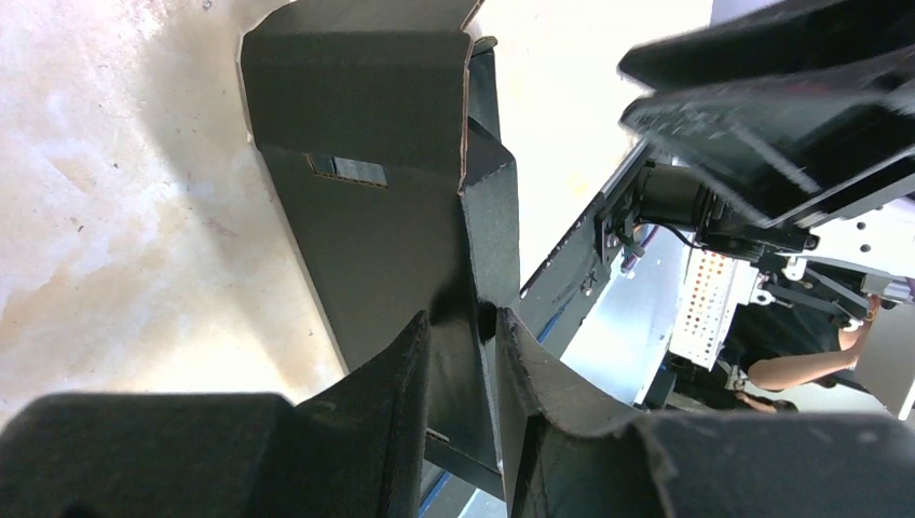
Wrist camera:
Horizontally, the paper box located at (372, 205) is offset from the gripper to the left.
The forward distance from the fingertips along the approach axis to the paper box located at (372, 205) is 0.6 inches.
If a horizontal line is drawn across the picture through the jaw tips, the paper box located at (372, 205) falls above it.
